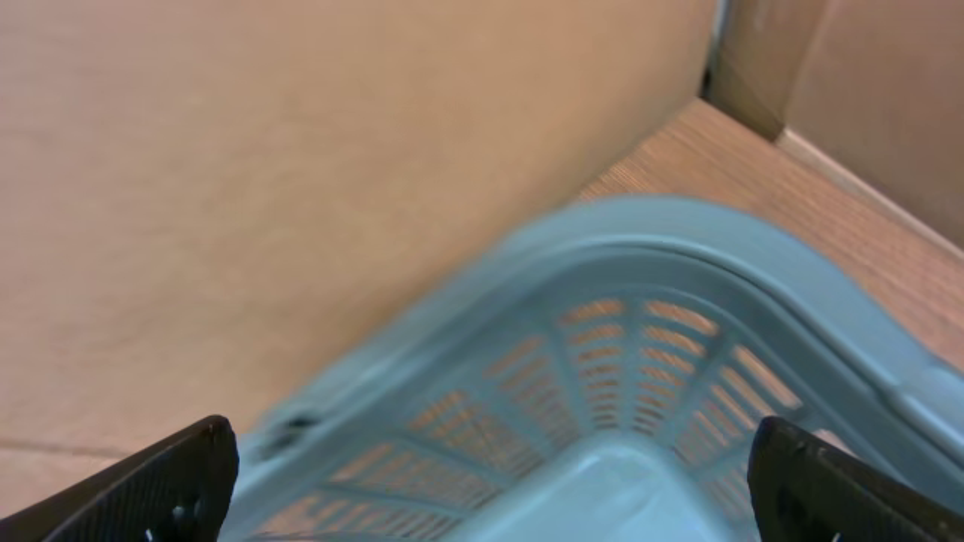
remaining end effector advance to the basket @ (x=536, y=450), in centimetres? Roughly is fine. 17
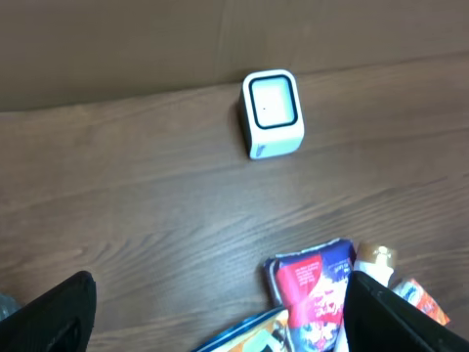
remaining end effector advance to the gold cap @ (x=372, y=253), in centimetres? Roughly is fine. 26
